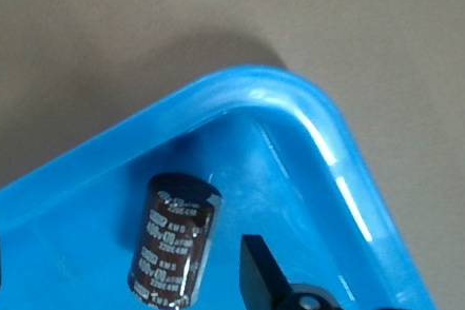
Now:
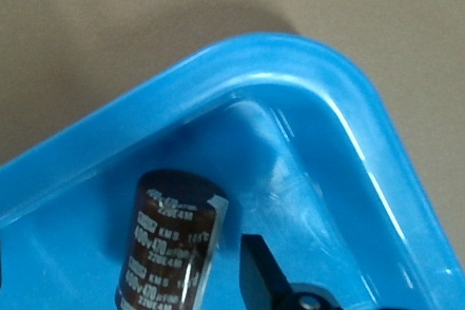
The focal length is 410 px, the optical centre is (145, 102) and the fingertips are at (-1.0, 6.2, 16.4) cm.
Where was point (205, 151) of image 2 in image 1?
[203, 157]
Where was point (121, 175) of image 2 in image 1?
[134, 177]
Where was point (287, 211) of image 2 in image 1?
[271, 208]
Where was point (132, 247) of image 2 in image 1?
[144, 238]
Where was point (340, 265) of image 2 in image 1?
[316, 254]
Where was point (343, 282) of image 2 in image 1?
[319, 268]
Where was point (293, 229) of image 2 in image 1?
[276, 223]
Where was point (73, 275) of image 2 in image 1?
[91, 262]
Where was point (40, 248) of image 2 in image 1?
[62, 238]
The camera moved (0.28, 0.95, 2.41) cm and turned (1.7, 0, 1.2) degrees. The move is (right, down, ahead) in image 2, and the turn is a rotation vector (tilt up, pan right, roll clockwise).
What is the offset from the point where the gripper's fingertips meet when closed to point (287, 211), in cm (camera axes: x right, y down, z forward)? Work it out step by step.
Same point in image 1: (271, 208)
Lens distortion: small
Without the rotation = (271, 208) rotated by (-1.7, 0, -1.2) degrees = (274, 218)
Disparity in x = 274 - 287 = -13 px
Pixels from centre = 274 - 145 = 129 px
Depth = (focal length * move right - pixels from centre * move ahead) / disparity = (410 * 0.28 - 129 * 2.41) / (-13) = (114.8 - 310.89) / (-13) = -196.09 / (-13) = 15.1 cm
Right of the camera = (x - centre x) * depth / focal length = (287 - 145) * 15.1 / 410 = 5.2 cm
Down from the camera = (y - centre y) * depth / focal length = (211 - 102) * 15.1 / 410 = 4.0 cm
Offset = (right, down, depth) - fingertips = (5.2, 4.0, 15.1) - (-1.0, 6.2, 16.4) = (6.2, -2.2, -1.3) cm
Would closing now pinch that exact spot? no
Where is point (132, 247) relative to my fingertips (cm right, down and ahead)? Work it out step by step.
Same point in image 1: (144, 238)
Lens distortion: small, but the shift is too small to rely on once the turn is undone
Estimated depth ~ 13.4 cm
Right of the camera = (x - centre x) * depth / focal length = (132 - 145) * 13.4 / 410 = -0.4 cm
Down from the camera = (y - centre y) * depth / focal length = (247 - 102) * 13.4 / 410 = 4.7 cm
Offset = (right, down, depth) - fingertips = (-0.4, 4.7, 13.4) - (-1.0, 6.2, 16.4) = (0.6, -1.5, -3.0) cm
Would closing now pinch that exact spot? maybe
